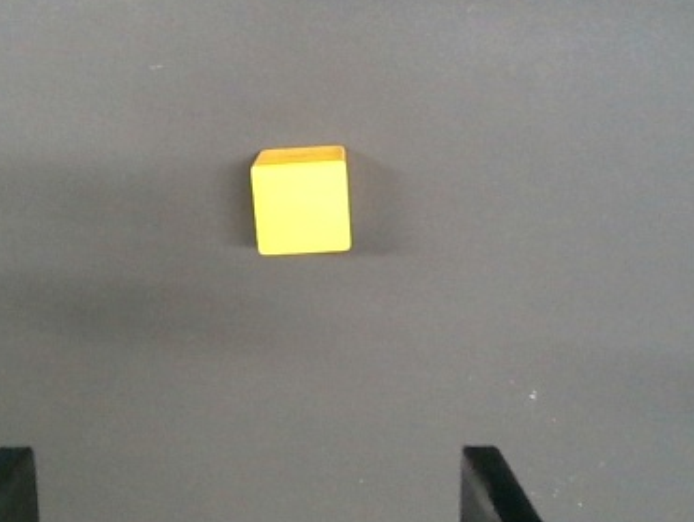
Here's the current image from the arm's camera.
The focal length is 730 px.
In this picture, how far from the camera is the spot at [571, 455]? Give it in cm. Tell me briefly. Somewhere near 49.3 centimeters.
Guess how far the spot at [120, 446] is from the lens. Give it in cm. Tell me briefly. Roughly 48.3 centimeters.
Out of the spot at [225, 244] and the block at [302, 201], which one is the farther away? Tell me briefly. I think the spot at [225, 244].
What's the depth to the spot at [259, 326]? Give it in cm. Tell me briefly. 45.9 centimeters, roughly.
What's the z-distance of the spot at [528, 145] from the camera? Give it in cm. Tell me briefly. 42.9 centimeters from the camera.
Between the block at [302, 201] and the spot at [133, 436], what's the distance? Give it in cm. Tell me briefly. I get 21.5 centimeters.
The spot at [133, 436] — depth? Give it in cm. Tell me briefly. Estimated at 48.1 centimeters.
